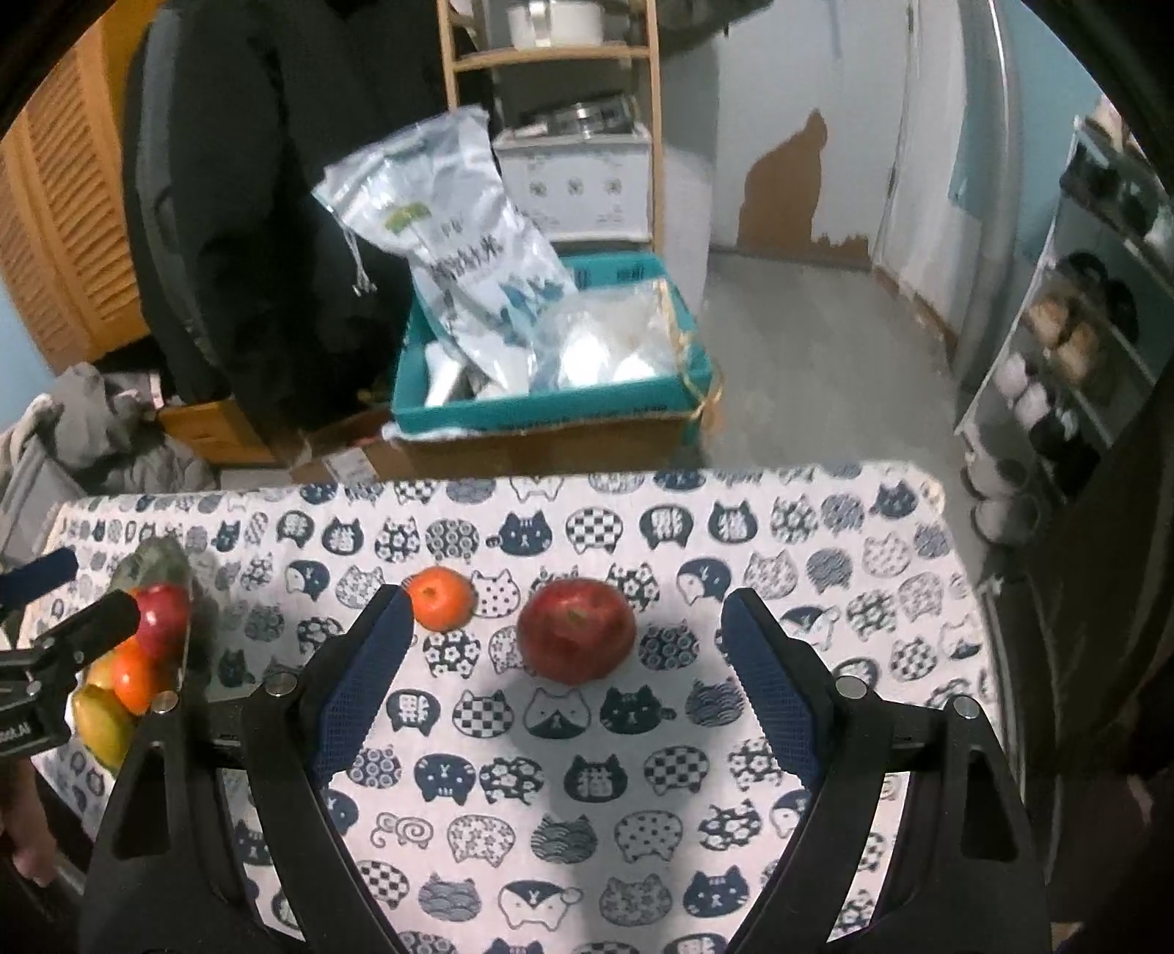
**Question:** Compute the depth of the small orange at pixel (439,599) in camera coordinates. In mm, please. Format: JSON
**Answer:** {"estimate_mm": 280}

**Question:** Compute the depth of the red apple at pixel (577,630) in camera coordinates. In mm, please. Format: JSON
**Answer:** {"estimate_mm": 246}

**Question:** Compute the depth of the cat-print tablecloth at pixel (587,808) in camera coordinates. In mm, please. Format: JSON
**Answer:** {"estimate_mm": 227}

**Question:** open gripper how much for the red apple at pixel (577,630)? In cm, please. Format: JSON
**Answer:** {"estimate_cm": 7.1}

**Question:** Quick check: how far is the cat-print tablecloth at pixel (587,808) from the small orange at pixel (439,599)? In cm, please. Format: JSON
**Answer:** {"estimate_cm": 16.7}

